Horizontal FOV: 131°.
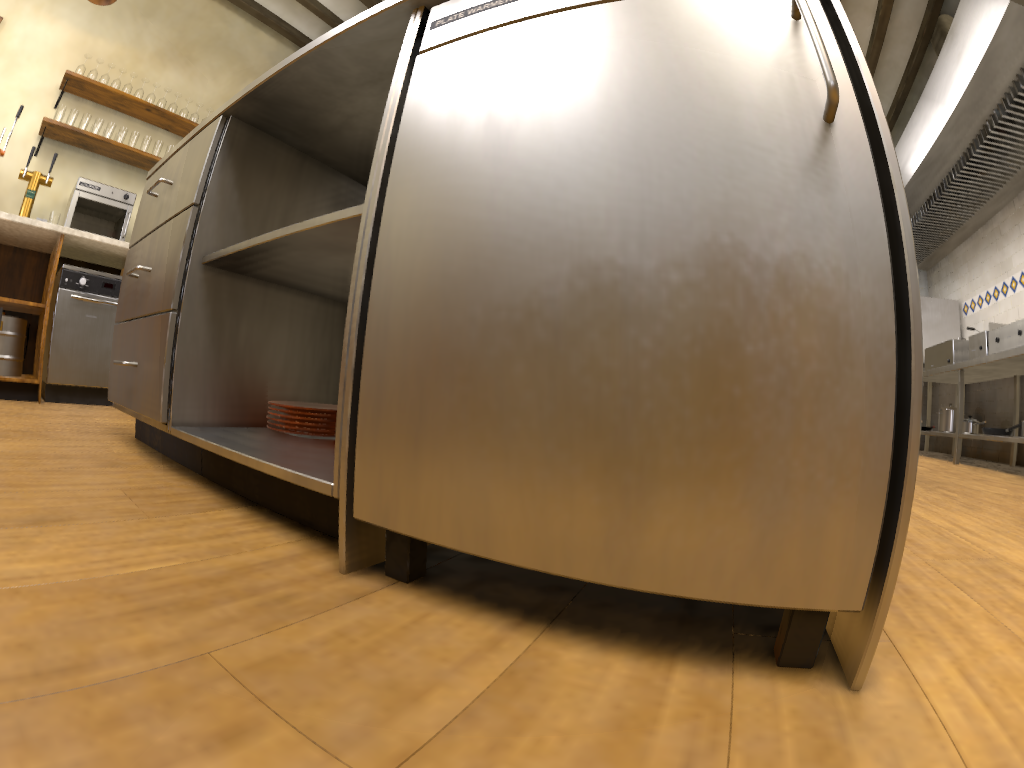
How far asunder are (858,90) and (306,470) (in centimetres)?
82.8

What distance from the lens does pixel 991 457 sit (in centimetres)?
211.9

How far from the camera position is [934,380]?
2722 millimetres

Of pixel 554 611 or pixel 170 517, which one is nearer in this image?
pixel 554 611

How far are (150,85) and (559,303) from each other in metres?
3.698

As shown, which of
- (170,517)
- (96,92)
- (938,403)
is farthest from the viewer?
(938,403)

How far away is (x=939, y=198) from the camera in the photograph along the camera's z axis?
2.123 metres

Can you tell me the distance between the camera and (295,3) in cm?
248.3

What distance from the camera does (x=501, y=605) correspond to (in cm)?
48.2

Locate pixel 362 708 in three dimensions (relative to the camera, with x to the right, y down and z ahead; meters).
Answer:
(-0.112, 0.243, 0.262)

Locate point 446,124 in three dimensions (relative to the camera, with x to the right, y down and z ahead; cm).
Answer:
(-8.0, -31.7, 48.3)

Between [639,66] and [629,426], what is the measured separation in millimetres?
373

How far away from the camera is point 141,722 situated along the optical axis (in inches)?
6.50

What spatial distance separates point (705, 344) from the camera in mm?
345

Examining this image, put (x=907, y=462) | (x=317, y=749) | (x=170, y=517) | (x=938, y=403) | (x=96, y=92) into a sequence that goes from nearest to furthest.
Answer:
(x=317, y=749), (x=907, y=462), (x=170, y=517), (x=96, y=92), (x=938, y=403)

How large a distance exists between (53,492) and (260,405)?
1.865ft

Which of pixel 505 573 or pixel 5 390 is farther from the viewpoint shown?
pixel 5 390

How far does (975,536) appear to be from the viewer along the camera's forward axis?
0.589 m

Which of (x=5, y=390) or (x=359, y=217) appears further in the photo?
(x=5, y=390)

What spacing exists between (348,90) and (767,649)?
3.836ft

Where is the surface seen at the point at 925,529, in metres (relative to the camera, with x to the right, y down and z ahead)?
(0.989, 0.348, 0.710)

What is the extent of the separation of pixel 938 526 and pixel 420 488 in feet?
3.966

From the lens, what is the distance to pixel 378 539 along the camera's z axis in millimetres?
567
